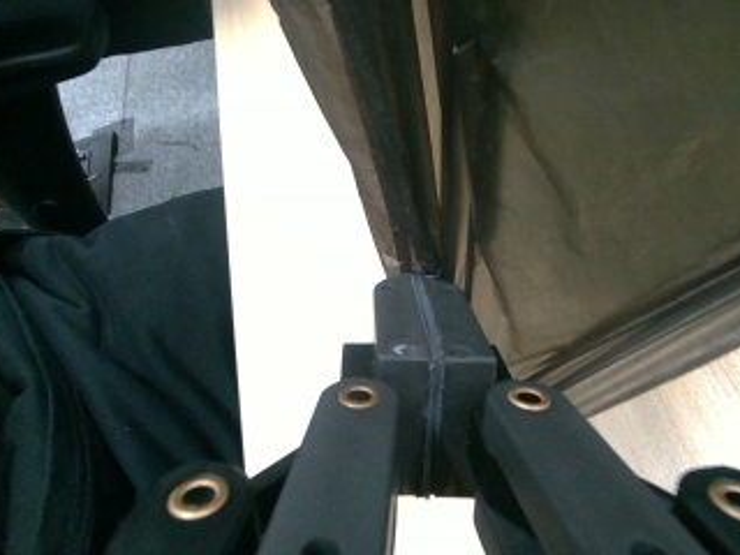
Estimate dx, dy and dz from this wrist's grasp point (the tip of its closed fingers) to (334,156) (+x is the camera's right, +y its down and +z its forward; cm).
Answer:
(-2.3, -5.9, 10.4)

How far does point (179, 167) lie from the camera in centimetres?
124.9

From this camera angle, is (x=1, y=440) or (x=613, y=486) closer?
(x=613, y=486)

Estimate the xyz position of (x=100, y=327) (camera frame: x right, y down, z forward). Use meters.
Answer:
(-0.161, 0.030, 0.297)

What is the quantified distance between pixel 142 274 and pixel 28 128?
0.551ft

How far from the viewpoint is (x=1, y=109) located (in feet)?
1.145

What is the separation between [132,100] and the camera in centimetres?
142.8

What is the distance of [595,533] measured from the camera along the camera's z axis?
0.048 metres

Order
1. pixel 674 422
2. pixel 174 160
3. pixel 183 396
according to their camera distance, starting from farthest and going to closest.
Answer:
pixel 174 160 → pixel 183 396 → pixel 674 422

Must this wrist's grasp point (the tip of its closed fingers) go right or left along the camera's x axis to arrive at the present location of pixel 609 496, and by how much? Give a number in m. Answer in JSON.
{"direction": "right", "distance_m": 0.018}

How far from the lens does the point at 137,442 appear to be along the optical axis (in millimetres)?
263

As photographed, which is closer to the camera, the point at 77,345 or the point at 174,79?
the point at 77,345

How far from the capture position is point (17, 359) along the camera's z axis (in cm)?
26.2

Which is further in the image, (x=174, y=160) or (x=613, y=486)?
(x=174, y=160)

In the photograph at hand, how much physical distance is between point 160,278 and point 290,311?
0.532 ft

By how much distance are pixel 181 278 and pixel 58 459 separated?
116 mm

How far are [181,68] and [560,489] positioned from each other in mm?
1659

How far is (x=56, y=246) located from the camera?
0.327 metres

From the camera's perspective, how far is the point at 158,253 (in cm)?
31.3

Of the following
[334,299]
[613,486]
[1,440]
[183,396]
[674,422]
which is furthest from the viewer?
[183,396]

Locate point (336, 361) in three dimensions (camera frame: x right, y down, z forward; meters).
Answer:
(-0.011, 0.028, 0.166)

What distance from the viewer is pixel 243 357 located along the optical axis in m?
0.174

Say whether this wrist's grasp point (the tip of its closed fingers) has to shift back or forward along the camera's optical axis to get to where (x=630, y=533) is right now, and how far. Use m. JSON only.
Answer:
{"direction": "back", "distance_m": 0.065}

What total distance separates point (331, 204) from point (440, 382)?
13.5 centimetres

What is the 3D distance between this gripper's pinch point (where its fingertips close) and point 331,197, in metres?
0.103

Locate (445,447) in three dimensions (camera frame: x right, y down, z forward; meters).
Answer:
(0.012, 0.028, 0.082)

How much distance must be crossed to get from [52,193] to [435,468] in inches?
17.59
